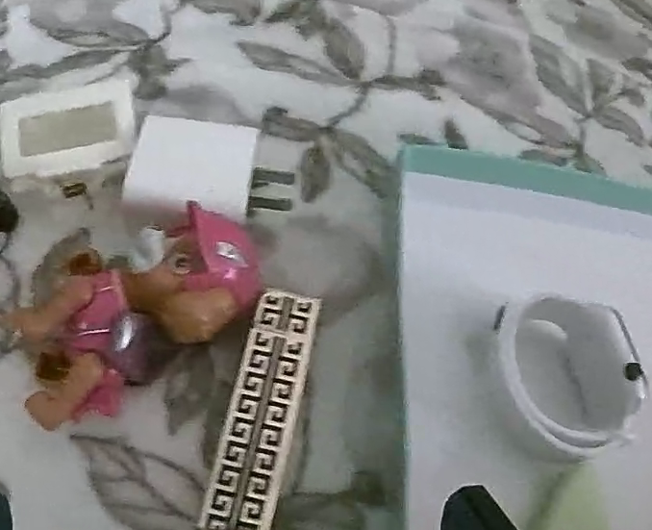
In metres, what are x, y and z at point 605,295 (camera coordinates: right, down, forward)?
(0.115, 0.010, 0.224)

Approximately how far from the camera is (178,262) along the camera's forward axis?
0.170m

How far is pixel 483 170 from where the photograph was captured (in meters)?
0.215

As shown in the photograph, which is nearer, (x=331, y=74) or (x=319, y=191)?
(x=319, y=191)

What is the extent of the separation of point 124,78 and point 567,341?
21.2cm

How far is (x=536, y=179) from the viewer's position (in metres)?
0.219

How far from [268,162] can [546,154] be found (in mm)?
132

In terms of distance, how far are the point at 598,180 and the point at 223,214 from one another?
0.147 metres

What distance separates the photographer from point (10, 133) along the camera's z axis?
0.190 metres

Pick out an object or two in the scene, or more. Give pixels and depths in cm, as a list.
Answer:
- teal-rimmed tray (625, 196): 22.5 cm

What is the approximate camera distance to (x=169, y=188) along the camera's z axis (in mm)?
188

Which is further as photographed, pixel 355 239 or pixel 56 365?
pixel 355 239

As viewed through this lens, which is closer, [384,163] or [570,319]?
[570,319]

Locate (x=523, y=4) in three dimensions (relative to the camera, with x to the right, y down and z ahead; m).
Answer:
(0.129, -0.165, 0.335)

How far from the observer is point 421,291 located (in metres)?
0.209

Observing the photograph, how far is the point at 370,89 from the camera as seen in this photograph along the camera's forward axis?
261 mm

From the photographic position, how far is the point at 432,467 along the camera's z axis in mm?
177

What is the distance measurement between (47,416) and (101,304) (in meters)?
0.037
